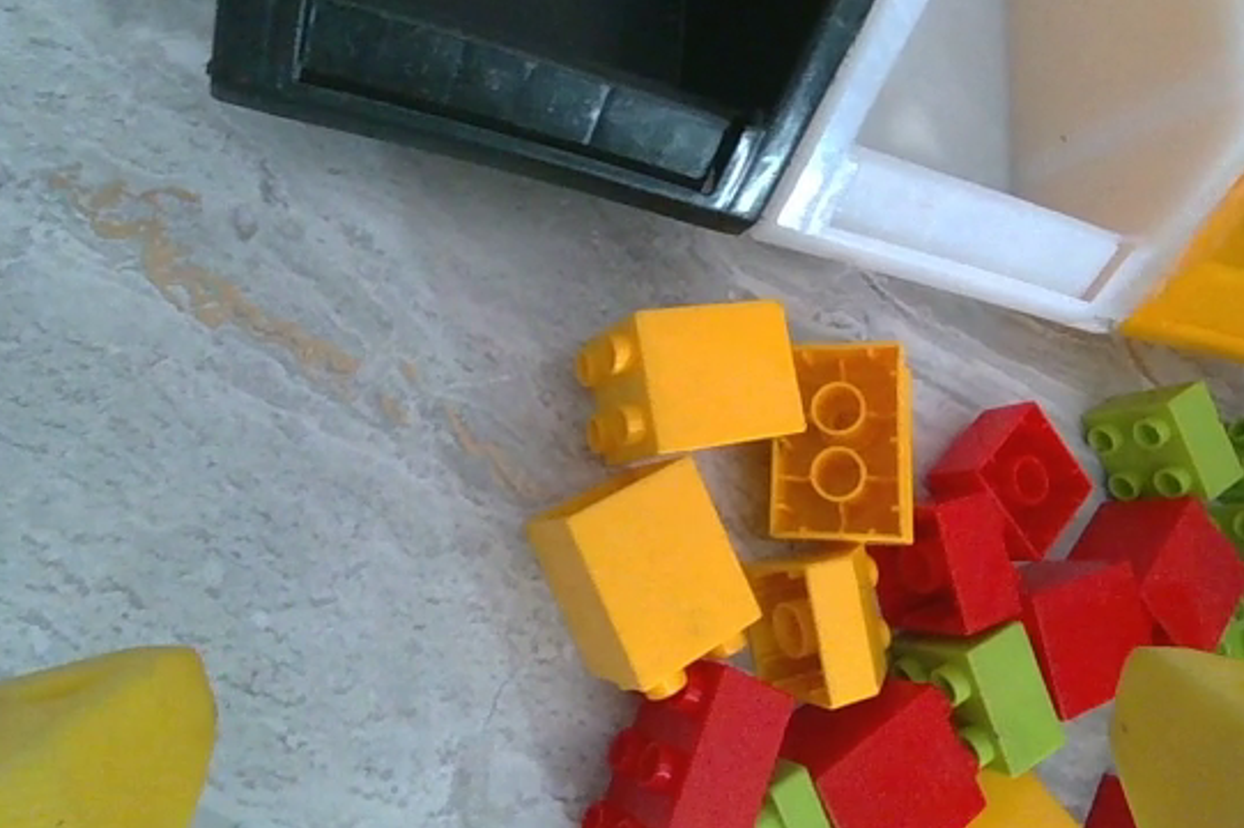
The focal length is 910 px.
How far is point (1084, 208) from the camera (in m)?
0.266
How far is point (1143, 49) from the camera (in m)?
0.257
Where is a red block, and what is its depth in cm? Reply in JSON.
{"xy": [670, 824], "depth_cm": 17.7}
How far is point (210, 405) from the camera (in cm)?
18.6
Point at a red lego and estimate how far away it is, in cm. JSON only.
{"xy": [895, 773], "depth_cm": 19.9}
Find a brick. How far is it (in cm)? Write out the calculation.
Pixel: (946, 583)
Edges: (937, 502), (953, 632)
Apparent span = sqrt((953 - 937)^2 + (632 - 502)^2) = 131 px
Actual span ≈ 3.3 cm
Depth = focal length * actual span / apparent span = 910 * 3.3 / 131 = 22.9 cm
